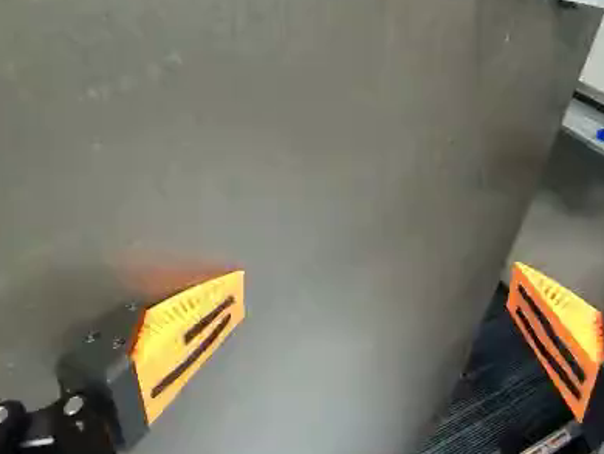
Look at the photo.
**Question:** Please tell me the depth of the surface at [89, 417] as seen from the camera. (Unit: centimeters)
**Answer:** approximately 11.6 centimeters

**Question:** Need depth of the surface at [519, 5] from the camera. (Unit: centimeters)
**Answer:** approximately 19.0 centimeters

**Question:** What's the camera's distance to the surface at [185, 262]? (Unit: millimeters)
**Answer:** approximately 162 millimeters

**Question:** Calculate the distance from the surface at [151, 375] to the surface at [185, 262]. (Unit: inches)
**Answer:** approximately 1.7 inches

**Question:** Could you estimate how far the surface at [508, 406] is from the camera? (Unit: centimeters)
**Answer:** approximately 90.9 centimeters

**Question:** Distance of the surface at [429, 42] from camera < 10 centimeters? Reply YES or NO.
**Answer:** NO

